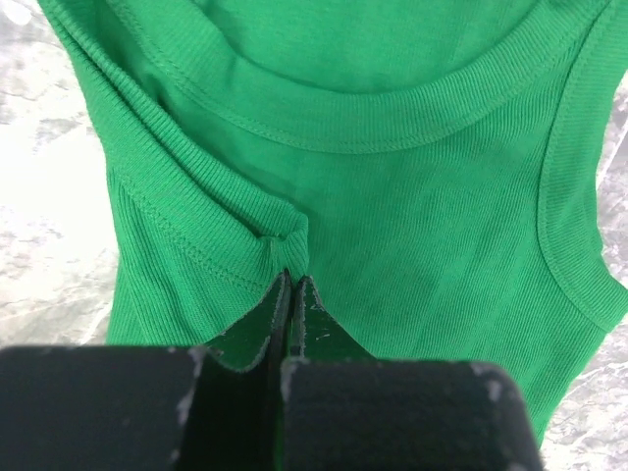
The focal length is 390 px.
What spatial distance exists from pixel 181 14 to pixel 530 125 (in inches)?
5.89

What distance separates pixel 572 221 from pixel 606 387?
13.6cm

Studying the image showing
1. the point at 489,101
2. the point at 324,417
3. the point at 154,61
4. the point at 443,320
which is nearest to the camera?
the point at 324,417

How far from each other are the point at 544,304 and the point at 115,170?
21.8 centimetres

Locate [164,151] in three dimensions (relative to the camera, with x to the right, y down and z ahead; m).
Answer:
(-0.057, -0.033, 0.146)

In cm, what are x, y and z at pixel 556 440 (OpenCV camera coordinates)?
(16.6, 13.7, 25.8)

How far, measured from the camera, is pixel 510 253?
0.632 feet

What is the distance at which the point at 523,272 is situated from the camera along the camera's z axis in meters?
0.199

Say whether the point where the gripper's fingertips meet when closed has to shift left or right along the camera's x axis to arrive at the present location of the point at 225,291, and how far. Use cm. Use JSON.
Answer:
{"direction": "left", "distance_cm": 3.2}

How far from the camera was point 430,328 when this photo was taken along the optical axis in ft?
0.654

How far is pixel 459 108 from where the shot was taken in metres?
0.160

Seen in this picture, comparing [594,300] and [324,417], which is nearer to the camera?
[324,417]

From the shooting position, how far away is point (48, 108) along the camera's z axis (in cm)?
14.0

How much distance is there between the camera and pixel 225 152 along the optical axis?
6.13 inches

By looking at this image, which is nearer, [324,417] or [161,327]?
[324,417]

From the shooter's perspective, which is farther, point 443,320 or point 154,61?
point 443,320

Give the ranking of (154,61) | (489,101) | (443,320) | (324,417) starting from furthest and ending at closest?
(443,320)
(489,101)
(154,61)
(324,417)

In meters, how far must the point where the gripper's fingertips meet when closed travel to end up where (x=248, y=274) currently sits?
0.027

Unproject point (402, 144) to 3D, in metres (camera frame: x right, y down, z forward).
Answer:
(0.038, -0.040, 0.162)

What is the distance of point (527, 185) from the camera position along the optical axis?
0.181 metres

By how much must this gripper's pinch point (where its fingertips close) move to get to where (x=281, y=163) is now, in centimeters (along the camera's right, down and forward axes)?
(-0.7, -4.9, 1.1)

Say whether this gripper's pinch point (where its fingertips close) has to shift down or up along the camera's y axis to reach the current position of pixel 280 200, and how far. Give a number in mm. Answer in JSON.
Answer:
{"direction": "up", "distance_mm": 33}

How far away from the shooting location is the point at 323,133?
6.16 inches

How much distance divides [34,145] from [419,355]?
19.8 cm

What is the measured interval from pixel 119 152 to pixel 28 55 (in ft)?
0.140

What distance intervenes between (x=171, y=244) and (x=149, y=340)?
4.5 centimetres

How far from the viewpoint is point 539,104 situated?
0.167 m
